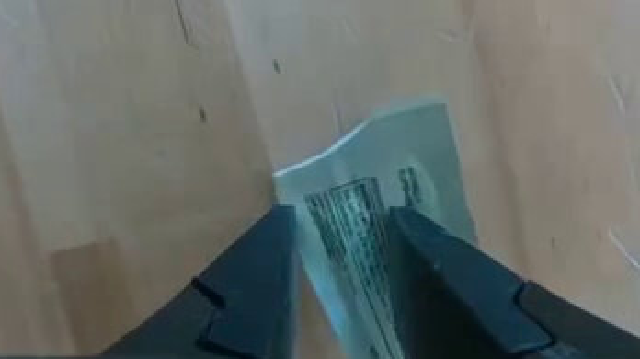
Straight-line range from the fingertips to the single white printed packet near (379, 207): 0.7 centimeters.
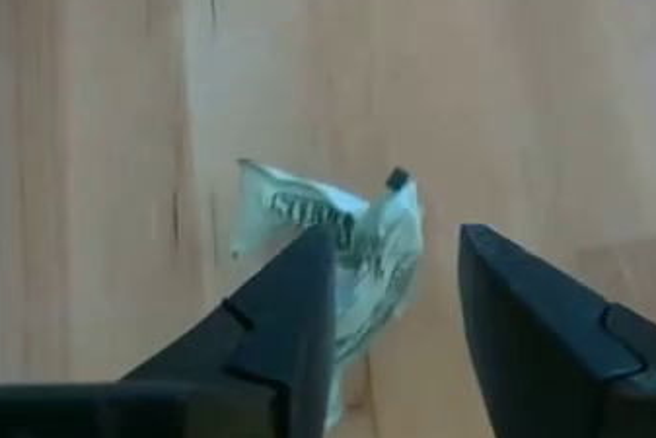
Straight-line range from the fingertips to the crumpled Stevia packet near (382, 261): 5.4 centimeters.
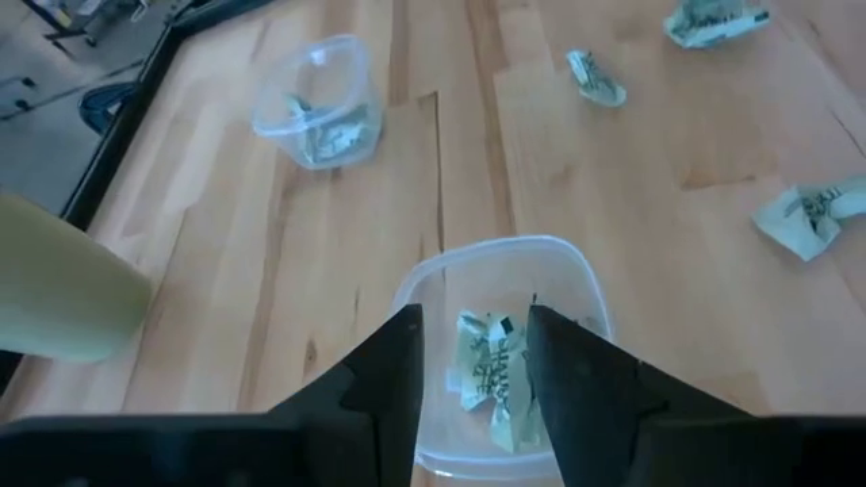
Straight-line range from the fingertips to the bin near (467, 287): 13.3 centimeters.
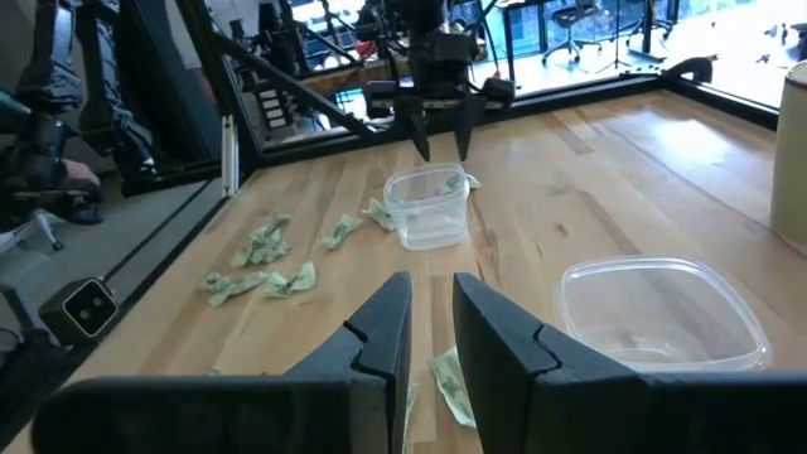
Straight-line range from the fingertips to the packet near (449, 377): 17.6 centimeters.
